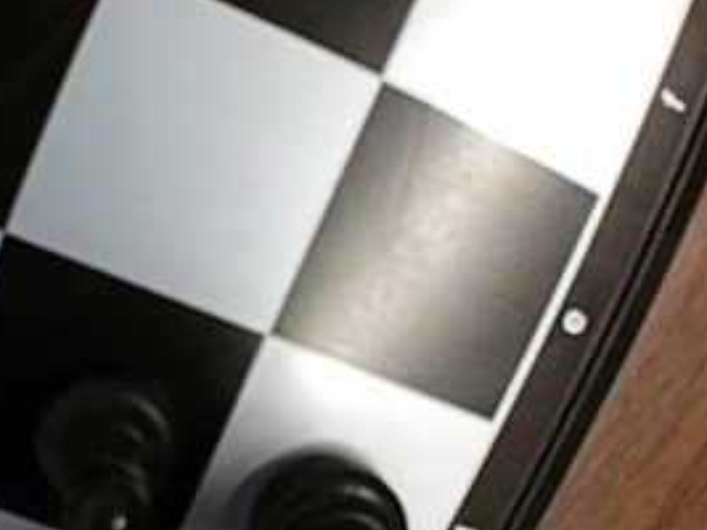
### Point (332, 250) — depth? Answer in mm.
about 101 mm

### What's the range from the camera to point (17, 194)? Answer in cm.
about 9.0 cm

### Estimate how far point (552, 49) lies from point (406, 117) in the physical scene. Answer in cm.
about 2.0 cm

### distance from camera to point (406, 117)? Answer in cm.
about 10.0 cm

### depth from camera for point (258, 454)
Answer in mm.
about 103 mm

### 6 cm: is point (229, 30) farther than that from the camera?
yes

